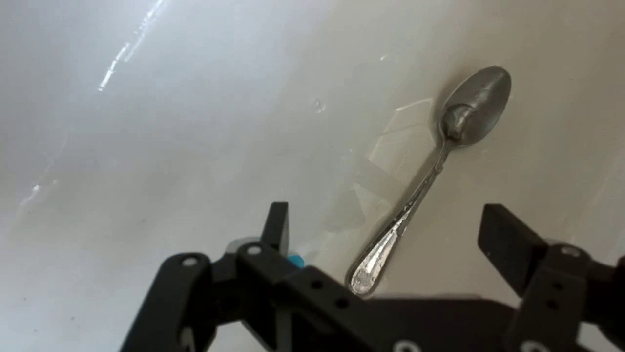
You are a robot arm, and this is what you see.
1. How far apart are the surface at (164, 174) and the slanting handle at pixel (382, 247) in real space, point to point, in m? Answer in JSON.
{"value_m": 0.162}
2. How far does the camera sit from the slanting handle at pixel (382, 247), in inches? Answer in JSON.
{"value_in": 10.5}
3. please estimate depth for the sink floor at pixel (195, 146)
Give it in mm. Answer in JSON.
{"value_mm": 242}
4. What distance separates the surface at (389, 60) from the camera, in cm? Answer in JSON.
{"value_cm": 26.6}
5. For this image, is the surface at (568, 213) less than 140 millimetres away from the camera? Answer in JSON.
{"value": false}
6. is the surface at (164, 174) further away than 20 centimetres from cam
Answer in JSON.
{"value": true}
